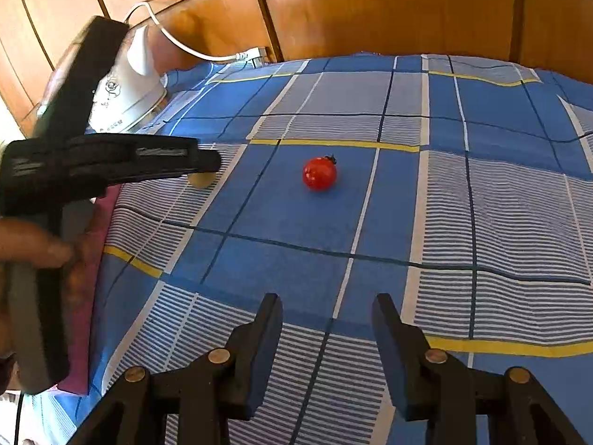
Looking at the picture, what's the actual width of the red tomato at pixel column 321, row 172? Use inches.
1.0
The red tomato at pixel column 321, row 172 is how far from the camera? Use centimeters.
20.8
